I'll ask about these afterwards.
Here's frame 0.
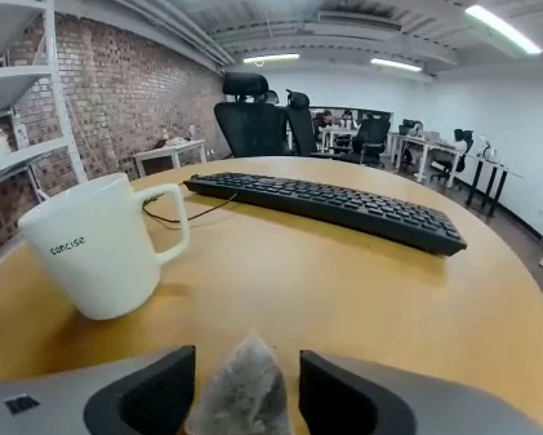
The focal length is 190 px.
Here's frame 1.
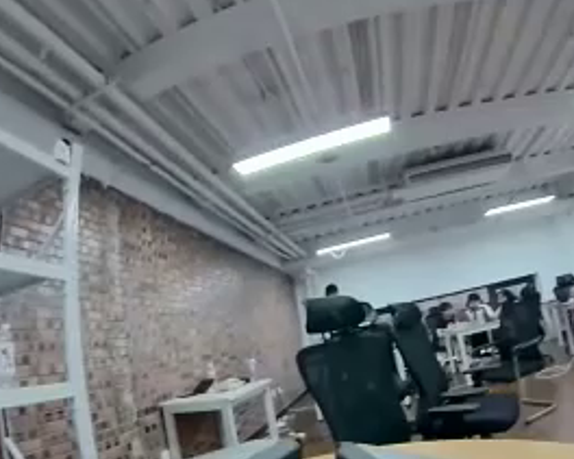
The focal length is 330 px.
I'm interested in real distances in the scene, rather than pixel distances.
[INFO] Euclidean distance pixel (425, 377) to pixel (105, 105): 2.44 metres
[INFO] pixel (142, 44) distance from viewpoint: 1.85 metres
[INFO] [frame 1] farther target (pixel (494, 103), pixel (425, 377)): Pixel (494, 103)
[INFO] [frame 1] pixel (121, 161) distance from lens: 2.37 metres
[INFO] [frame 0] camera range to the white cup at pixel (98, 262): 0.10 metres
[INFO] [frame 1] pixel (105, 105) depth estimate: 1.91 metres
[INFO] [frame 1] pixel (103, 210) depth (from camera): 2.13 metres
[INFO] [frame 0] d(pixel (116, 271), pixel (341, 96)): 4.98 metres
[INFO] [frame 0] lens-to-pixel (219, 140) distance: 4.43 metres
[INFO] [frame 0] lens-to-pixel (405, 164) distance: 3.68 metres
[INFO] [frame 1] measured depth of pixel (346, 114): 2.77 metres
